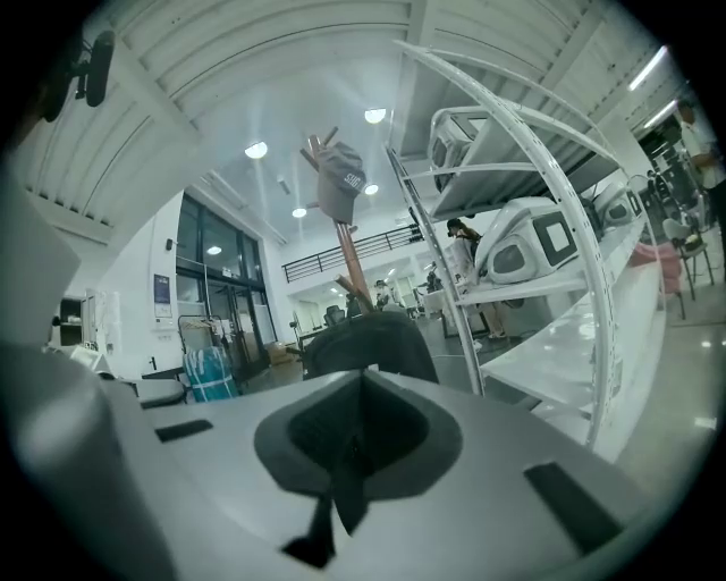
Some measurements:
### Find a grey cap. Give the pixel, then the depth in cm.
(x=339, y=182), 38cm

